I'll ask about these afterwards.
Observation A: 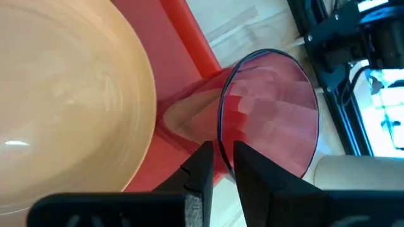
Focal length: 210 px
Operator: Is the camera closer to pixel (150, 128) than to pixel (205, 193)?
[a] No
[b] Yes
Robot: a
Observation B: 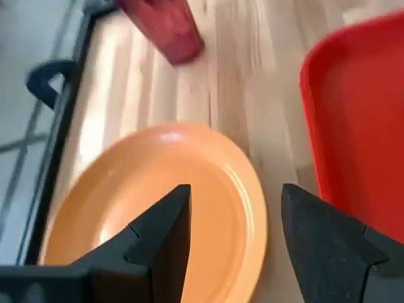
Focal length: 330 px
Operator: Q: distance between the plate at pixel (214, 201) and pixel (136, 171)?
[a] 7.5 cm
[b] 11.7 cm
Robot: b
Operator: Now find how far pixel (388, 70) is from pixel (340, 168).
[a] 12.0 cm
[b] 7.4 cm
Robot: a
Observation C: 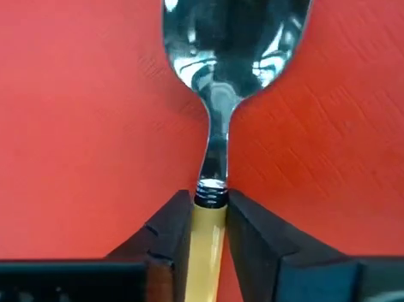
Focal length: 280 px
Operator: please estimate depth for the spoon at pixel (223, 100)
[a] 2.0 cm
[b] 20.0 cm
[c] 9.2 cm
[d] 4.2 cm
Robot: c
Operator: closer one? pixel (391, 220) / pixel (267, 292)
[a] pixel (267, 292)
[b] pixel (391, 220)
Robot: a
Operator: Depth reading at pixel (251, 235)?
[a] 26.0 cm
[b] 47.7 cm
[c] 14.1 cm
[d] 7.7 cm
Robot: d
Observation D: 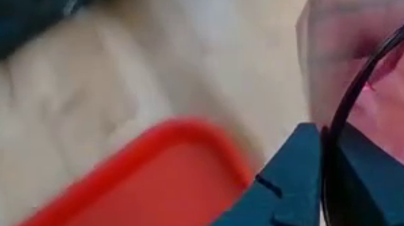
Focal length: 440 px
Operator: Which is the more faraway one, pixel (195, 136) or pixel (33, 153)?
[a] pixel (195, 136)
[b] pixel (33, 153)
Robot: b
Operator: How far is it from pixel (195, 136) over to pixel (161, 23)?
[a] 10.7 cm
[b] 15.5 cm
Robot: b
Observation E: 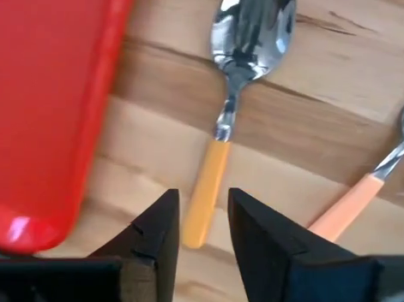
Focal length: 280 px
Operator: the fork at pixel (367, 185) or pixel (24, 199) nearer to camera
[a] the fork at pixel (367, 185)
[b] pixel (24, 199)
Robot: a
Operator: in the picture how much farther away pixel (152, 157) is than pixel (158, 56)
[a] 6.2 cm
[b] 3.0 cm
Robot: b
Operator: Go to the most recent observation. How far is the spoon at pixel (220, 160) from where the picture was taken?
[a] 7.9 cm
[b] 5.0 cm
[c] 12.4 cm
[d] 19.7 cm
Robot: d
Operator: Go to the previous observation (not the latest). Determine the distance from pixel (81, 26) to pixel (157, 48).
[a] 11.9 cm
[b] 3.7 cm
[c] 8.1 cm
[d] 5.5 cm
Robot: a
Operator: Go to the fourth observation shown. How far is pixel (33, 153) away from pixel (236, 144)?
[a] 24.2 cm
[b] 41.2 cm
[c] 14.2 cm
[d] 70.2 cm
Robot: a
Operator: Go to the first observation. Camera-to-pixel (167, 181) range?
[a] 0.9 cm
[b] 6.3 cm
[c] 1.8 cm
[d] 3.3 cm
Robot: b
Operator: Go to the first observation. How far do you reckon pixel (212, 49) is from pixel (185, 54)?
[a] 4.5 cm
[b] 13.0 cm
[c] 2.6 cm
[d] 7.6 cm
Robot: a
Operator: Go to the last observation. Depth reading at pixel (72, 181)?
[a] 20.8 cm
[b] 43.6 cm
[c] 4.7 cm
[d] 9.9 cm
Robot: a
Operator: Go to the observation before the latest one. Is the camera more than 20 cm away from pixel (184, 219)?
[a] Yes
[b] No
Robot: a
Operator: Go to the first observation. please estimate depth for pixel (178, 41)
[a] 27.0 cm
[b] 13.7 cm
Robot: a
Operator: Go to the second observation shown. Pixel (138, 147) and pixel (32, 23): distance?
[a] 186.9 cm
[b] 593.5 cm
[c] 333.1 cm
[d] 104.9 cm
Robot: c
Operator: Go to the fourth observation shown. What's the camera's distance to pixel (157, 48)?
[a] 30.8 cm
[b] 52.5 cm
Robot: b
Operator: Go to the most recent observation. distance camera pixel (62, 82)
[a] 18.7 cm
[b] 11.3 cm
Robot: a
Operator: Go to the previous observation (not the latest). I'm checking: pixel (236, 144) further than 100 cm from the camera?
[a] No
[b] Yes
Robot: a
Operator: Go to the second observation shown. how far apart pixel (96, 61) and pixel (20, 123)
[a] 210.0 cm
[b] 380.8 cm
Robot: a
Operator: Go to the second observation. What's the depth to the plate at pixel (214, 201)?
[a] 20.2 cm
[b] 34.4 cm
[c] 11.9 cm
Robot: b
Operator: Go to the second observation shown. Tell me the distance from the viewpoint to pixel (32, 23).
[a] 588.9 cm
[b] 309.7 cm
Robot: b
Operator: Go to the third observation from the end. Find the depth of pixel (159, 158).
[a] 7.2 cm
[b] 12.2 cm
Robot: b
